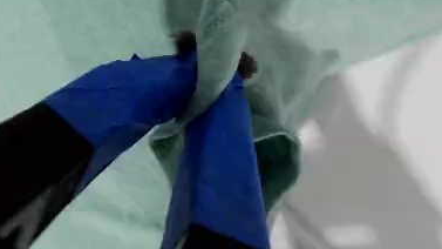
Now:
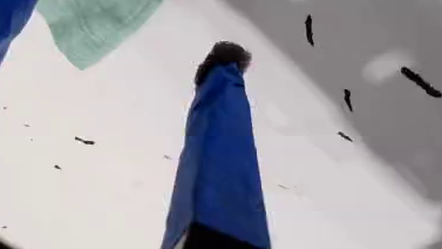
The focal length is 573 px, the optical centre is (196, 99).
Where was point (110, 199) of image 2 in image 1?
out of view
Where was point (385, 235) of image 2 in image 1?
out of view
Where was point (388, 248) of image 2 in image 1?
out of view
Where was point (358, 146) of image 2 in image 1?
out of view
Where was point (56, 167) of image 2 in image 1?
out of view
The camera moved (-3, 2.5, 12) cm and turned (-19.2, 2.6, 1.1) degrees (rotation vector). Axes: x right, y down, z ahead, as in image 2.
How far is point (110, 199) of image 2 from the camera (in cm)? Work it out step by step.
Match in image 1: out of view, so can't triangulate
Estimated depth ≈ 27.9 cm
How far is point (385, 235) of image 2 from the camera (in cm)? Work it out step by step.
Match in image 1: out of view, so can't triangulate
Estimated depth ≈ 22.2 cm
